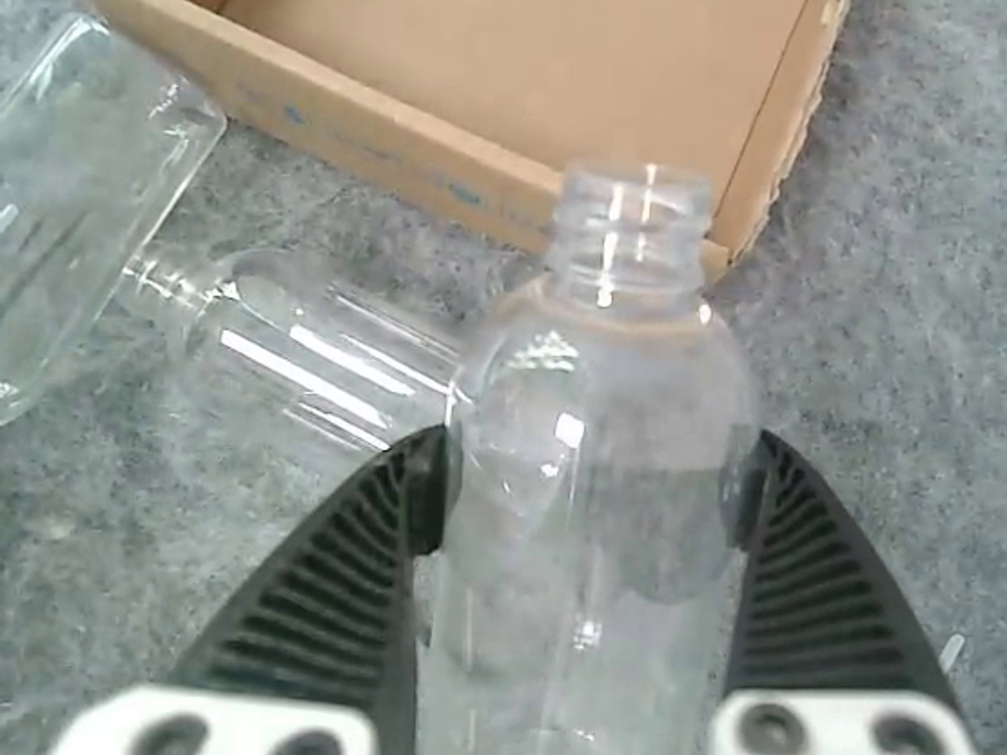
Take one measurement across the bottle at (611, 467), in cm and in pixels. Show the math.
Actual span ≈ 4.7 cm
Endpoints: (453, 452), (744, 480)
Span in pixels = √((744 - 453)² + (480 - 452)²) = 292 px
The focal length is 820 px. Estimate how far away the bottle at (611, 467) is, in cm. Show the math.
Distance from the camera = focal length · actual span / span in pixels = 820 · 4.7 / 292 = 13.2 cm
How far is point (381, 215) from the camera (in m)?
0.239
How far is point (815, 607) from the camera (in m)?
0.096
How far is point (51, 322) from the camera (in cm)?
21.2
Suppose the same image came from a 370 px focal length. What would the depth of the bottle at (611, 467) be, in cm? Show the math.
Distance from the camera = focal length · actual span / span in pixels = 370 · 4.7 / 292 = 6.0 cm
